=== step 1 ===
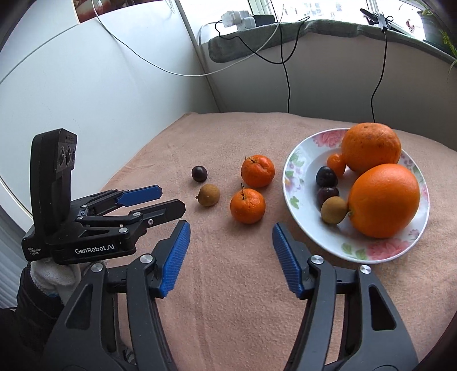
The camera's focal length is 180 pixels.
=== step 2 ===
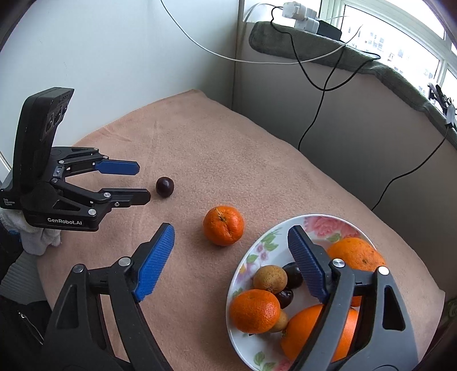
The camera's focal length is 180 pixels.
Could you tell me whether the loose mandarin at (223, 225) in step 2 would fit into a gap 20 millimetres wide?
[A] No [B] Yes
[A]
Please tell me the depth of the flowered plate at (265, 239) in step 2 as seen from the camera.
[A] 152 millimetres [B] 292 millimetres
[A]
